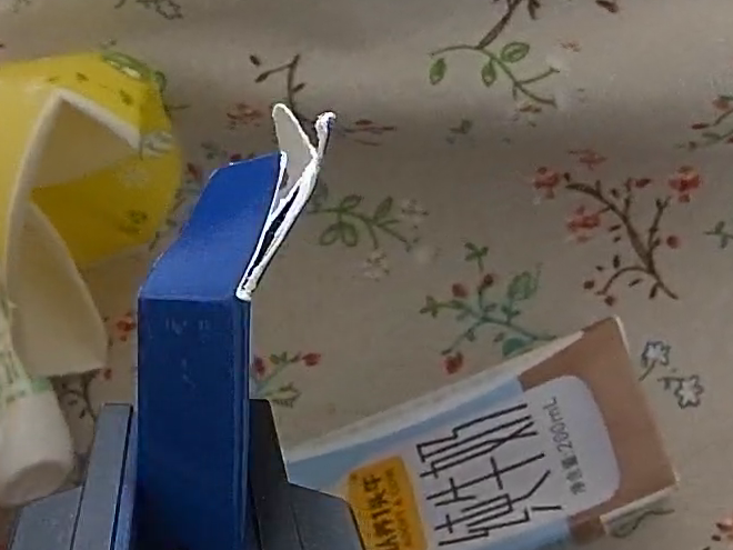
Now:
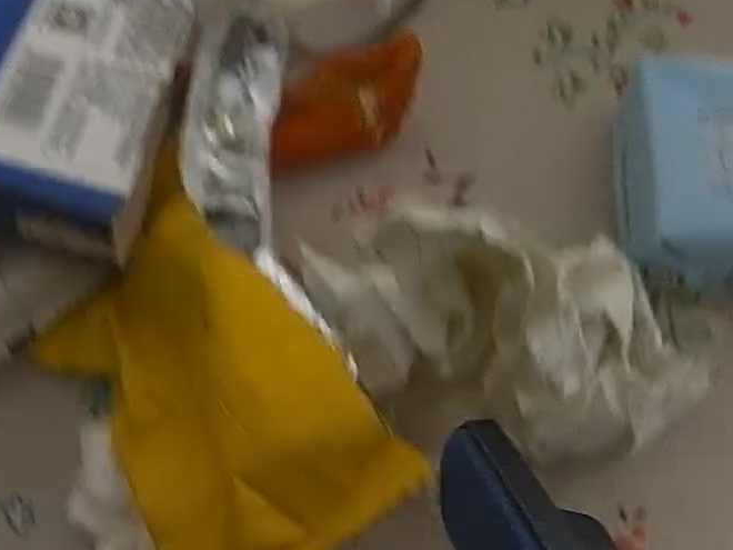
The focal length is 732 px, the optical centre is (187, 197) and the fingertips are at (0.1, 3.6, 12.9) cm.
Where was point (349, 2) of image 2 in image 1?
[36, 467]
